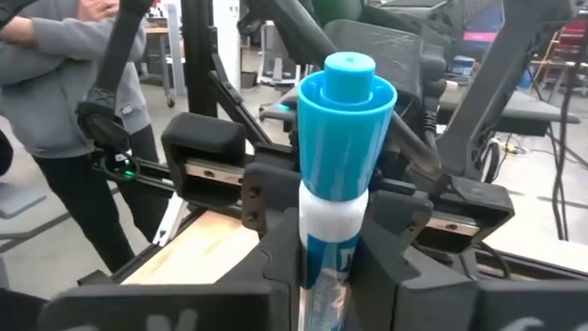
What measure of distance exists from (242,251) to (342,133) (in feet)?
1.360

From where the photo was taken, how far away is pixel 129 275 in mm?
392

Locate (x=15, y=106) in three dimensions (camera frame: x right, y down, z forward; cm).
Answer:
(-63.5, -13.4, 68.3)

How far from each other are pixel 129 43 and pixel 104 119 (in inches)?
5.86

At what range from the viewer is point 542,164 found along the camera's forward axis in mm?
2967

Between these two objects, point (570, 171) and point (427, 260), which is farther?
point (570, 171)

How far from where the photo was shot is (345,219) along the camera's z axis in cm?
7.5

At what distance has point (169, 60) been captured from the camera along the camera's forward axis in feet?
12.455

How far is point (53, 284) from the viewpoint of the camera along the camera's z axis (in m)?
1.396

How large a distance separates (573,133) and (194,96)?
4.254m

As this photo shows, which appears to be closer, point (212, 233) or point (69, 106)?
point (212, 233)

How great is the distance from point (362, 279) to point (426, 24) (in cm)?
19.7

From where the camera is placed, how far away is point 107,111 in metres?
0.569

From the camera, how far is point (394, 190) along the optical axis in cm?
15.4

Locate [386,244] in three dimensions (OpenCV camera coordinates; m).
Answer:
(0.023, 0.019, 0.075)

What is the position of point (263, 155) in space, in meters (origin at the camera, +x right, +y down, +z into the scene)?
(-0.016, -0.005, 0.158)

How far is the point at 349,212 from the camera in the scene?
7.4 cm

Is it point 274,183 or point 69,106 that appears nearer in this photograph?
point 274,183

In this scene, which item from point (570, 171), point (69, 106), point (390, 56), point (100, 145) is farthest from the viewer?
point (570, 171)

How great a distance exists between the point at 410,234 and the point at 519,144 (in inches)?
157.67

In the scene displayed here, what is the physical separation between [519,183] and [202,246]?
2.968 meters

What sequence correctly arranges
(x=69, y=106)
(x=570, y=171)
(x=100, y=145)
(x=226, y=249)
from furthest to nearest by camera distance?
(x=570, y=171)
(x=69, y=106)
(x=100, y=145)
(x=226, y=249)

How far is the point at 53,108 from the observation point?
2.280 feet
